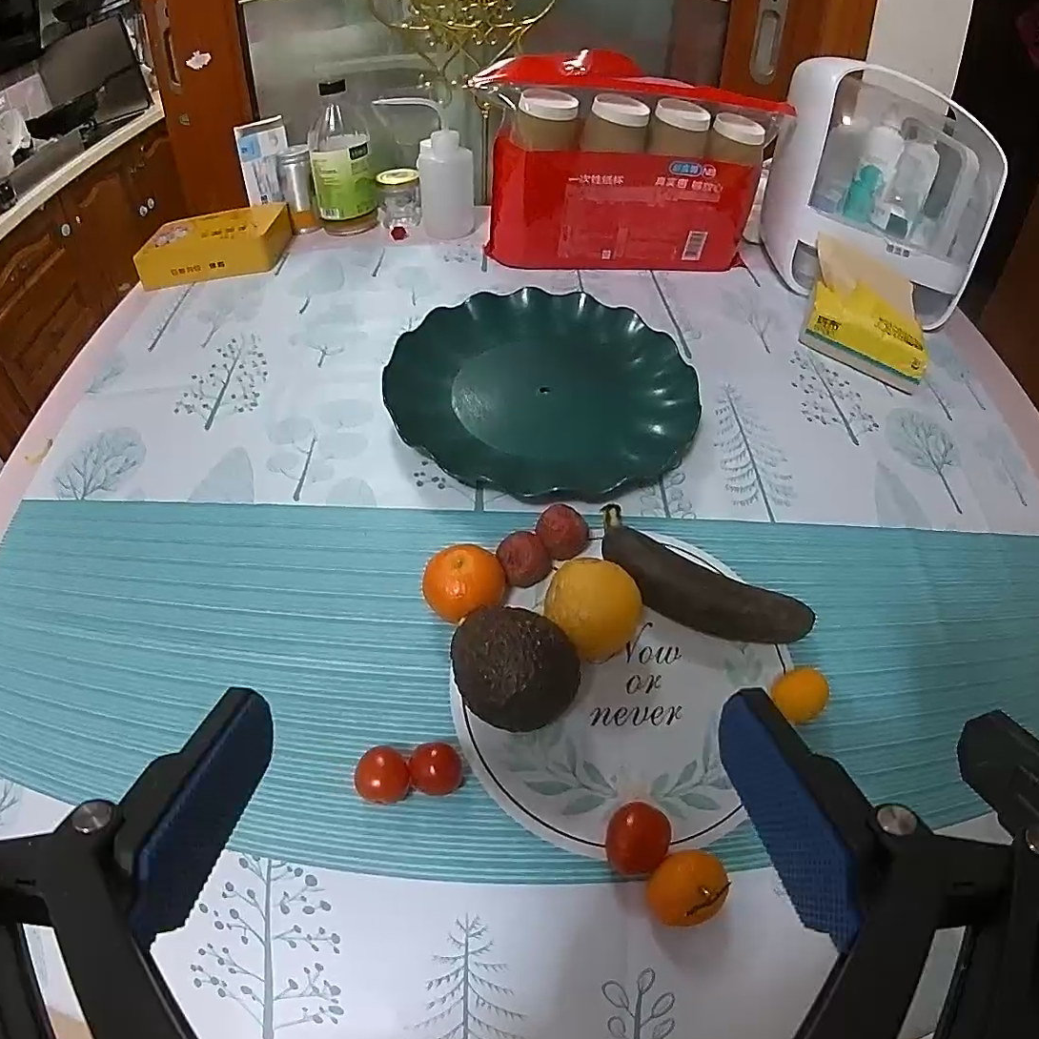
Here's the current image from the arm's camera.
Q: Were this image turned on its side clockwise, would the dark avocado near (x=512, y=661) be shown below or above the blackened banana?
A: above
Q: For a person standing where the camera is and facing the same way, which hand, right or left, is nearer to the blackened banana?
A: right
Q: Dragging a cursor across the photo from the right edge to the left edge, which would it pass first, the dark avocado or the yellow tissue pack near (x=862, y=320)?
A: the yellow tissue pack
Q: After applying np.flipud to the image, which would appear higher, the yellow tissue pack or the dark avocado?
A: the dark avocado
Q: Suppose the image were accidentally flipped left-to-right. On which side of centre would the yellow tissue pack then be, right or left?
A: left
